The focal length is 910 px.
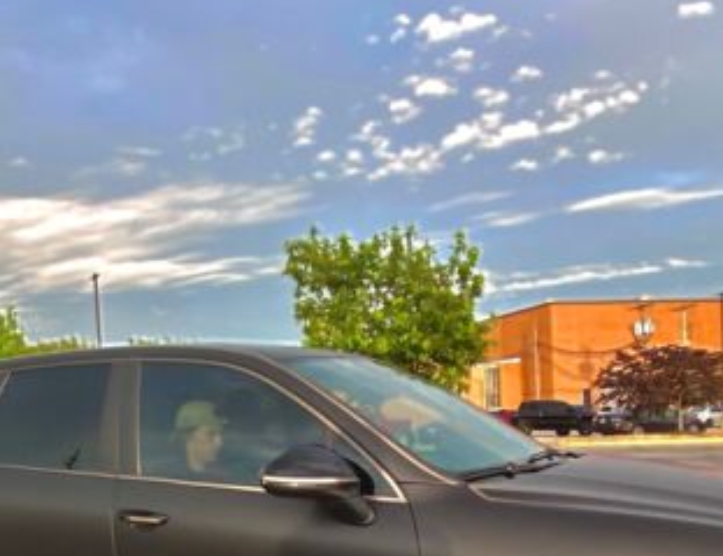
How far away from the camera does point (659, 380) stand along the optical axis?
35.0m

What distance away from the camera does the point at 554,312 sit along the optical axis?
67.2 metres

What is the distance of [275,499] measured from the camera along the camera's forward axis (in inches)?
118

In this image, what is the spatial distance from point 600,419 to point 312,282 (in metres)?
16.6

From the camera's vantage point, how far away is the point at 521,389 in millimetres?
70687

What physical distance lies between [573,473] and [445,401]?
840 mm

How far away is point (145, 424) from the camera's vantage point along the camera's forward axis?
349cm

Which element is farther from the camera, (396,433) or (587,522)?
(396,433)

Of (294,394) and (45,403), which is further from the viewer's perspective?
(45,403)

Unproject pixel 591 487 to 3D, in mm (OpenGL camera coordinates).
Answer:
(753, -685, -2878)

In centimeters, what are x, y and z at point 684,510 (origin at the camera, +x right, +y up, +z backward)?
(96, -69, -260)

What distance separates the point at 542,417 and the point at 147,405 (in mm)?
38864

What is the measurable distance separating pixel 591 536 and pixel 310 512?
0.92 meters

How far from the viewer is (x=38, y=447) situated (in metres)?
3.76

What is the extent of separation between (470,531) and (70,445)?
1.80 m

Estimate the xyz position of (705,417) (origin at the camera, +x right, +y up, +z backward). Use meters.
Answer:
(17.25, -7.00, -44.17)

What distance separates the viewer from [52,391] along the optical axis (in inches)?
153

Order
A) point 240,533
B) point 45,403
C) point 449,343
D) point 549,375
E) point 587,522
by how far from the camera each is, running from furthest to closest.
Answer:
point 549,375 > point 449,343 > point 45,403 > point 240,533 > point 587,522

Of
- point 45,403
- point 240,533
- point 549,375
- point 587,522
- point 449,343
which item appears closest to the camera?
point 587,522

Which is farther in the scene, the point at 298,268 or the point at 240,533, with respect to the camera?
the point at 298,268

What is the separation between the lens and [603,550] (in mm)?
2449

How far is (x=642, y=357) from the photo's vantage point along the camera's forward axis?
1448 inches

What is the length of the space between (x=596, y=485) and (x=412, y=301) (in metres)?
28.5
